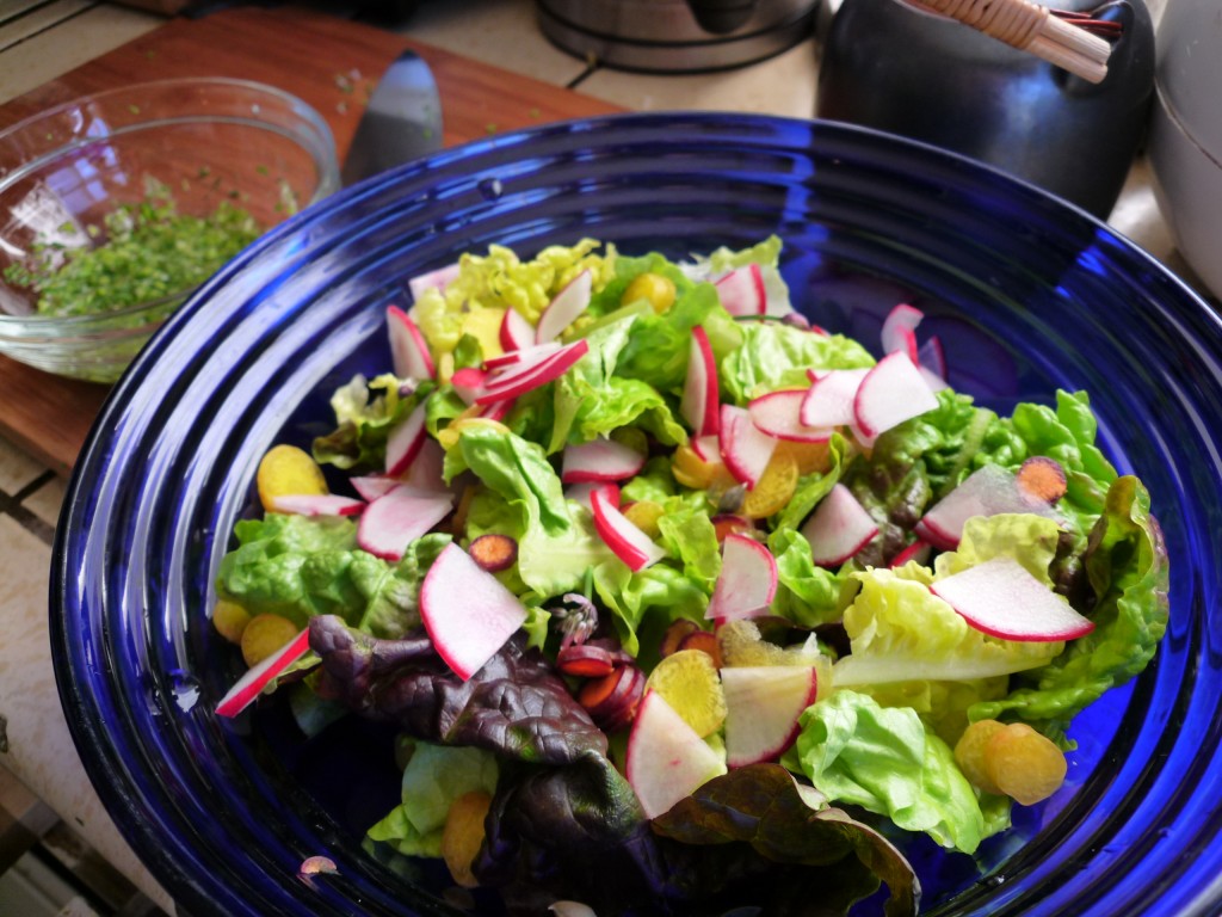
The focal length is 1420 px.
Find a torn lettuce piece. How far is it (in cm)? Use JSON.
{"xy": [1111, 613], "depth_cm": 36.3}
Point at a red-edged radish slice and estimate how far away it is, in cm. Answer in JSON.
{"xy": [1011, 603], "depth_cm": 36.8}
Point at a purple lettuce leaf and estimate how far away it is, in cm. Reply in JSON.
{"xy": [451, 701], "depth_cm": 35.7}
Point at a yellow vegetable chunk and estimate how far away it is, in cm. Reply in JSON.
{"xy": [464, 835], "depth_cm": 35.9}
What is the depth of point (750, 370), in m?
0.441
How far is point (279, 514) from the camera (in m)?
0.419
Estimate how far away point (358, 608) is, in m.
0.390
